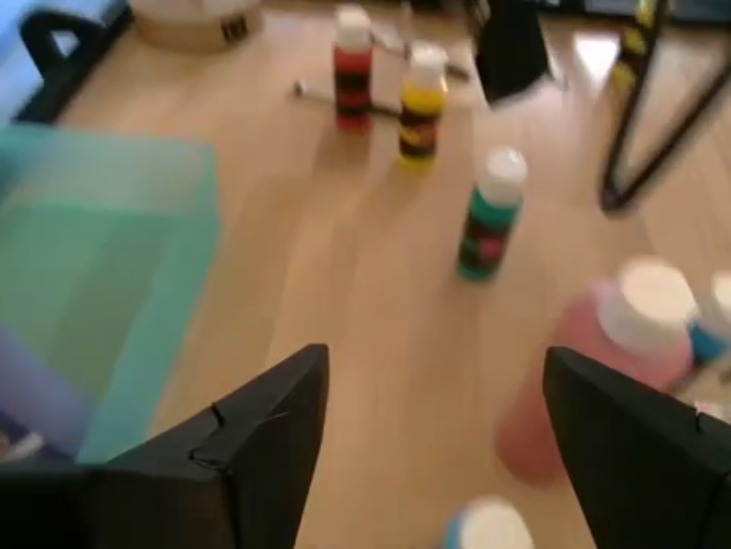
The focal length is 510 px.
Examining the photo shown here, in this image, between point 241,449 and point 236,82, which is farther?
point 236,82

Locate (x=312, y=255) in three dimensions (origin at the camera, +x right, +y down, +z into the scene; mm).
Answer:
(-40, -14, 385)

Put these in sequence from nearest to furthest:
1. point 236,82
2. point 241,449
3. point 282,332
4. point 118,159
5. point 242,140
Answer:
point 241,449
point 282,332
point 118,159
point 242,140
point 236,82

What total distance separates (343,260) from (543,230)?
16.3 centimetres

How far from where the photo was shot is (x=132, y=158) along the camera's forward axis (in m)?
0.37

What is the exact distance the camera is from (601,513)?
81mm

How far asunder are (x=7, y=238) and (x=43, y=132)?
8.8cm

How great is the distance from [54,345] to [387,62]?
0.41 meters

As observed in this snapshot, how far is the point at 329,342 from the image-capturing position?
1.121 feet

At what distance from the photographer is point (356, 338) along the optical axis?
34.3cm

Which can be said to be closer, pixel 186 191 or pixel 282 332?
pixel 282 332

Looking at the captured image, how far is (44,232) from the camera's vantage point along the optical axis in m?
0.40

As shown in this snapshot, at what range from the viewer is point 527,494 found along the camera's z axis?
0.28 metres

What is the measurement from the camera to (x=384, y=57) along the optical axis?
1.804ft

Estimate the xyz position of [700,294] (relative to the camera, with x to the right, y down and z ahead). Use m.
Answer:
(0.251, 0.015, 0.368)

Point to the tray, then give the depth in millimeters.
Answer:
(68,274), 373 millimeters

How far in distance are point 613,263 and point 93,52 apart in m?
0.53

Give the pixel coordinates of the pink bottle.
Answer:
(538, 422)

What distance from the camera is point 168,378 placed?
326 mm
